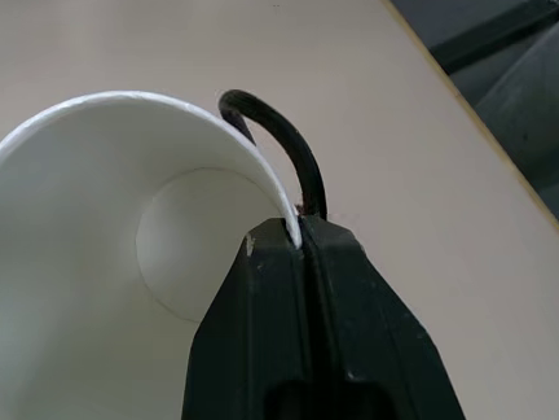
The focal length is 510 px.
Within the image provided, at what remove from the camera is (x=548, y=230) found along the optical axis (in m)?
0.232

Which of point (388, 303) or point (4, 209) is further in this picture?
point (4, 209)

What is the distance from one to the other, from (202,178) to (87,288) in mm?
46

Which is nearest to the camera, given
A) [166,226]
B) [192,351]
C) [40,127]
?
[192,351]

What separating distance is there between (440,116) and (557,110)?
20.3 cm

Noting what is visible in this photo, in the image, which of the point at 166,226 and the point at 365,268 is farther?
the point at 166,226

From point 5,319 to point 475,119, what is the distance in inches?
8.80

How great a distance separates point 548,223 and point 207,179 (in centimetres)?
16.1

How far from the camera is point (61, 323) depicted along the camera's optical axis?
11.9cm

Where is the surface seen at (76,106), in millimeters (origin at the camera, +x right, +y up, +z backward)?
(-37, 19, -89)

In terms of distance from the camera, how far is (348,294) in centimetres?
7.0

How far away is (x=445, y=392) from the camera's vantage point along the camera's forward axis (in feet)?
0.206

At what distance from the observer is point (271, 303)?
68 millimetres

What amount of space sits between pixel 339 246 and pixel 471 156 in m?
0.189

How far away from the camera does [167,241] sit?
6.23 inches

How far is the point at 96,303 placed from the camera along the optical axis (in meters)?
0.136

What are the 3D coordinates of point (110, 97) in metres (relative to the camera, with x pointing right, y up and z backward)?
(-0.030, 0.020, -0.088)

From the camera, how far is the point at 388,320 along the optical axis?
0.068 metres

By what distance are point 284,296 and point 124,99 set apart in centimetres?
4.5

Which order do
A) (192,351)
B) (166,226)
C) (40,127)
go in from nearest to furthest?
(192,351)
(40,127)
(166,226)

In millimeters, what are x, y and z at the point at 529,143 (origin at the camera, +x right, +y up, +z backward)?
(204, 55, -432)

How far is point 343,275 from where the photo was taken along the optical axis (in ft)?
0.240
